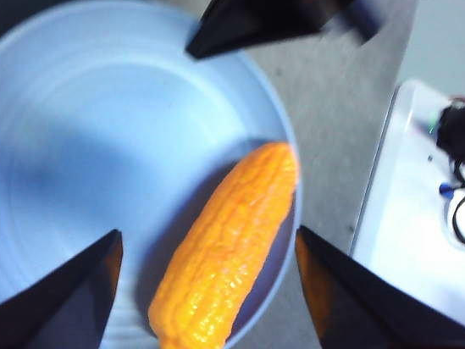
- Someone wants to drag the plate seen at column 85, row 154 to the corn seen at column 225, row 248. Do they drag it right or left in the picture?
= right
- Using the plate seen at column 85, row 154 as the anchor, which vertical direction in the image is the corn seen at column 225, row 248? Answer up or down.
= down
